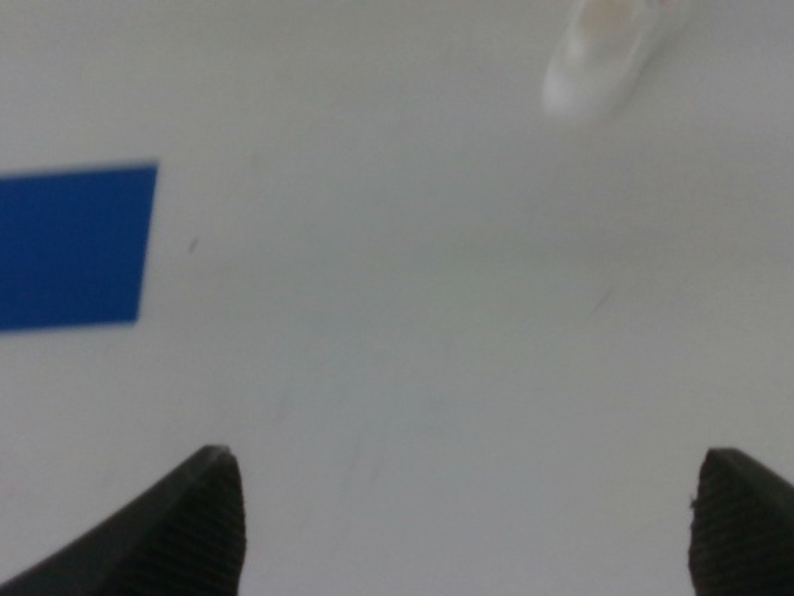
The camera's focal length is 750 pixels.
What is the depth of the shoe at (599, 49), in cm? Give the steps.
True span ≈ 4.8 cm
Opposite edges: (564, 35), (642, 67)
Span in pixels = √((642 - 564)² + (67 - 35)²) = 84 px
Distance = focal length · true span / span in pixels = 750 · 4.8 / 84 = 42.9 cm
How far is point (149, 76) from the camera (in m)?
0.46
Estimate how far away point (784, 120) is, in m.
0.41
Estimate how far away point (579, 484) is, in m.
0.33
